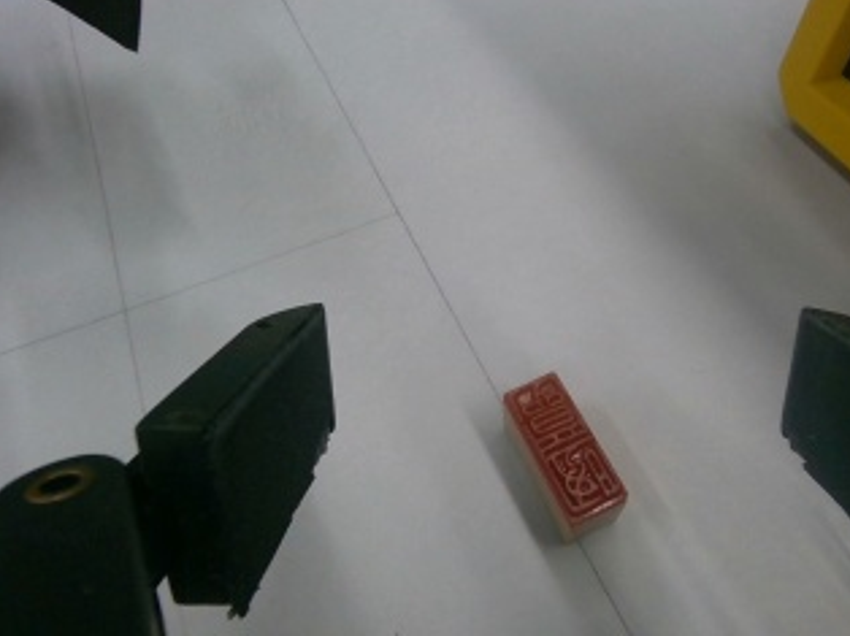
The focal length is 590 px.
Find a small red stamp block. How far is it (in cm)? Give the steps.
Pixel: (583, 491)
Endpoints: (534, 470), (594, 438)
Size in pixels = √((594 − 534)² + (470 − 438)²) = 68 px
True size ≈ 1.6 cm
Distance = focal length × true size / size in pixels = 590 × 1.6 / 68 = 13.9 cm
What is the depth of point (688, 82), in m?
0.251
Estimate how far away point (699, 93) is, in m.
0.246
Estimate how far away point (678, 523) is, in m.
0.151
